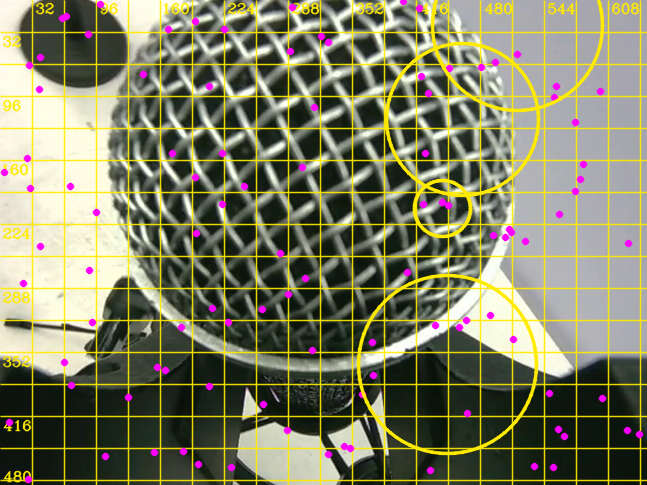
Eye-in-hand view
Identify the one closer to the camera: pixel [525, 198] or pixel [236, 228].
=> Of the two, pixel [525, 198] and pixel [236, 228], the one nearest the camera is pixel [236, 228].
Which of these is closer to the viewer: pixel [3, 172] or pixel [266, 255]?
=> In this photo, of pixel [3, 172] and pixel [266, 255], the one closer to the camera is pixel [266, 255].
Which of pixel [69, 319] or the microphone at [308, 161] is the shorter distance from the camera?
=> Of pixel [69, 319] and the microphone at [308, 161], the lower depth value goes to the microphone at [308, 161].
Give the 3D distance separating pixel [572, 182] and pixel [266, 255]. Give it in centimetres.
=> Measured in 3D, the distance from pixel [572, 182] to pixel [266, 255] is 56.6 centimetres.
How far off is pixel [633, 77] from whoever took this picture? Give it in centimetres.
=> The z-distance from the camera to pixel [633, 77] is 42.4 centimetres.
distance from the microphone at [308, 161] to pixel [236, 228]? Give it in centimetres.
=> A string stretched from the microphone at [308, 161] to pixel [236, 228] would measure 1.3 centimetres.
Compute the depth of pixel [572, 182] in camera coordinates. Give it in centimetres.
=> Pixel [572, 182] appears at a camera distance of 53.6 centimetres.
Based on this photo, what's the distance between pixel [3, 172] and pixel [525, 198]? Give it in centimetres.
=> The vector from pixel [3, 172] to pixel [525, 198] has a length of 60.5 centimetres.
